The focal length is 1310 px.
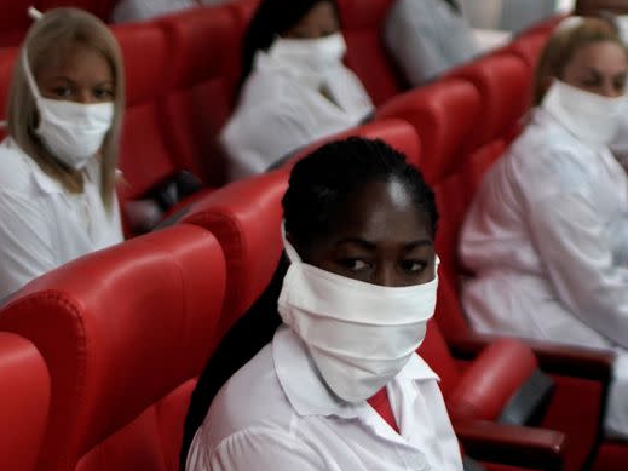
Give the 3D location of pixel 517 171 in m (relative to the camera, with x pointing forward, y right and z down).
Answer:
(3.29, 0.51, -0.16)

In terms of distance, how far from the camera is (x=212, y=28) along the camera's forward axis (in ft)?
16.3

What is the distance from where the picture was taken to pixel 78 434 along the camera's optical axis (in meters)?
1.63

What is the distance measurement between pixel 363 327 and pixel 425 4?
5411 mm

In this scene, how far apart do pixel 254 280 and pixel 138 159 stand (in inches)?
100

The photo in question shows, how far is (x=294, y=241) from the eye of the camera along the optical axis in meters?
1.71

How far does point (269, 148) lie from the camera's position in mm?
4488

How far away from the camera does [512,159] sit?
3320 mm

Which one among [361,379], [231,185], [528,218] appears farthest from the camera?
[528,218]

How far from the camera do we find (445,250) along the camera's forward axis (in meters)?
3.48

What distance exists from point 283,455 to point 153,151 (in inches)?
124

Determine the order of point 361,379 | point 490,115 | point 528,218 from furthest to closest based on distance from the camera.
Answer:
point 490,115 → point 528,218 → point 361,379

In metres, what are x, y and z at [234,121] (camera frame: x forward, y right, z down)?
(4.49, -0.27, -0.39)

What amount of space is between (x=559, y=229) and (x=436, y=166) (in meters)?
0.36

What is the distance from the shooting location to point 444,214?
11.6 feet

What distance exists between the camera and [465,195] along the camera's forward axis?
3.75 m

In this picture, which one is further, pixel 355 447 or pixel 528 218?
pixel 528 218

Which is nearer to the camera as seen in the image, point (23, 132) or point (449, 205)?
point (23, 132)

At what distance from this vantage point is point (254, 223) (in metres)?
2.08

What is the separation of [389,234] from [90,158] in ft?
4.59

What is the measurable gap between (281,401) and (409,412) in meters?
0.28

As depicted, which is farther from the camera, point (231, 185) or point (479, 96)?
point (479, 96)

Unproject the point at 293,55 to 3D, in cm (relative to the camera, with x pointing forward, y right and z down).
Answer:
(455, -7, -63)
